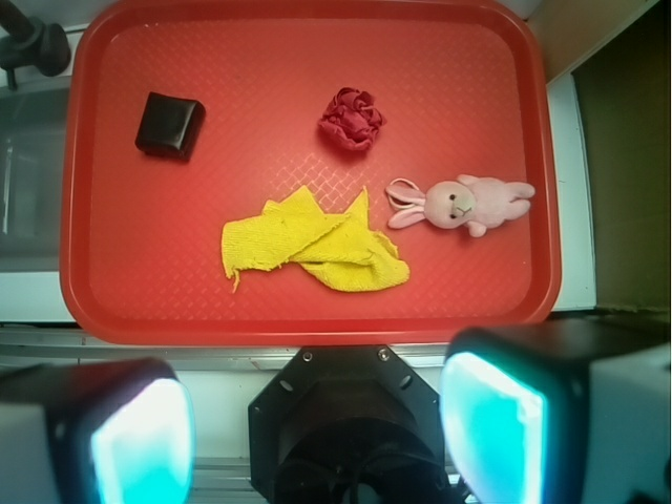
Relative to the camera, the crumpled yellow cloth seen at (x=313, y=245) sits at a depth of 0.266 m.
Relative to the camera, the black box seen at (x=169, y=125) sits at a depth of 0.264 m.
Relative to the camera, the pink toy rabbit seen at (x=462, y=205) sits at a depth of 0.261 m.
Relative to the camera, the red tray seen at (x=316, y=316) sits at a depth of 0.280 m.
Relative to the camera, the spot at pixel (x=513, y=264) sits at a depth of 0.285 m.
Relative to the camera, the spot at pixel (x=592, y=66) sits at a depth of 0.281 m.
